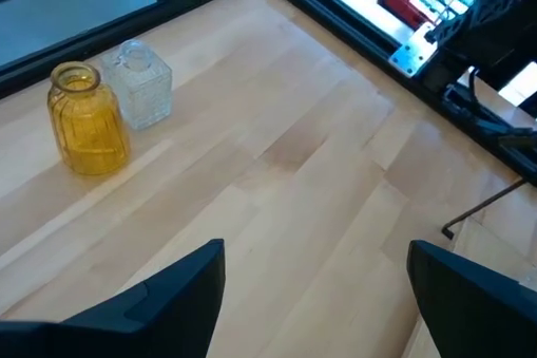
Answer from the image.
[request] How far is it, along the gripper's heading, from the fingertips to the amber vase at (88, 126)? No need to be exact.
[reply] 8 in
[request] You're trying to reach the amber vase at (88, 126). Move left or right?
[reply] left
